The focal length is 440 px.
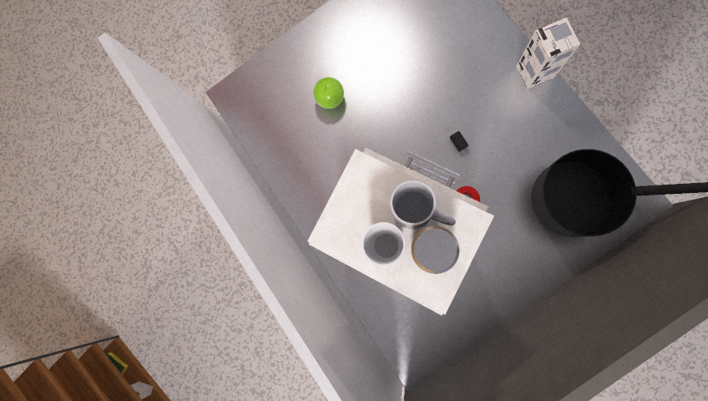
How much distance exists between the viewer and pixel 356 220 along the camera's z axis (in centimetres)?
75.0

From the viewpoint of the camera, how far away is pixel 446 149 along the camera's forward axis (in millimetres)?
1173

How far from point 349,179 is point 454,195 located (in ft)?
0.59

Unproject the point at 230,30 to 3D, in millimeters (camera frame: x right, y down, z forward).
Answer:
(-570, -782, 2037)

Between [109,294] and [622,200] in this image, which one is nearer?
[622,200]

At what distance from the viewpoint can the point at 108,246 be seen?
1.98 meters

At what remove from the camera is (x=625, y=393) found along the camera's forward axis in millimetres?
1636

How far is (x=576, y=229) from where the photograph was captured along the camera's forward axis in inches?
43.37

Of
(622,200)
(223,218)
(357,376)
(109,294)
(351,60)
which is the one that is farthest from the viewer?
(109,294)

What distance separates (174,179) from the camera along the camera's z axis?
198.0 cm

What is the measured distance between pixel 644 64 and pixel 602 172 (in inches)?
39.14

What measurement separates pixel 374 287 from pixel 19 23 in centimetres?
228.5

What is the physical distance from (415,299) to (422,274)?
0.139ft

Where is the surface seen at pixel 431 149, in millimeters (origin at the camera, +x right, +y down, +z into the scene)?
(205, -134, 1178)

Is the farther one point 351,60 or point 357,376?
point 351,60

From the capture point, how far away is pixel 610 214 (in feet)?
3.56

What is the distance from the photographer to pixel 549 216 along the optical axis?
1021 millimetres

